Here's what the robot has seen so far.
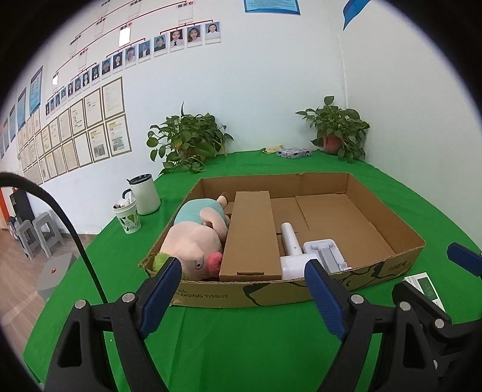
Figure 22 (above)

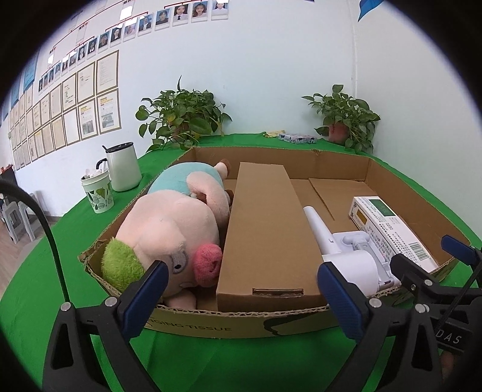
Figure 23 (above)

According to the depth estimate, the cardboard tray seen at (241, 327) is 0.12 meters from the camera.
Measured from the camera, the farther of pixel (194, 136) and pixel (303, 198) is pixel (194, 136).
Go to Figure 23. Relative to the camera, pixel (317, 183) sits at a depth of 0.42 meters.
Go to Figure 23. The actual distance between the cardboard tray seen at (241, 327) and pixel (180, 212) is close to 0.10 meters.
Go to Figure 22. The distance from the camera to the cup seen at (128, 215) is 0.46 meters.
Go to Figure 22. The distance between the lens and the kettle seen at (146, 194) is 0.55 meters.
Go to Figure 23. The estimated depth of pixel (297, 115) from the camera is 1.13 meters.
